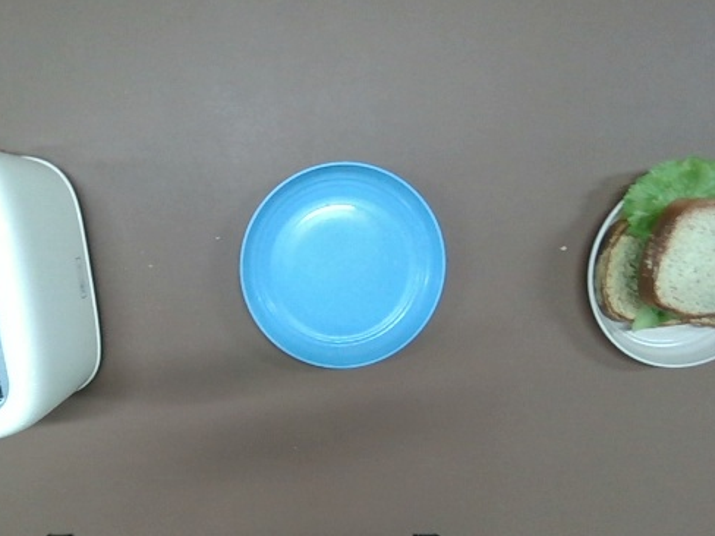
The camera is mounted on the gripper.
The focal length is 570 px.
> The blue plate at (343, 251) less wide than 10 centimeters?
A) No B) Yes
A) No
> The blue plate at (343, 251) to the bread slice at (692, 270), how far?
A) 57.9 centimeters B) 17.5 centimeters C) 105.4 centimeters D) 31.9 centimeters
D) 31.9 centimeters
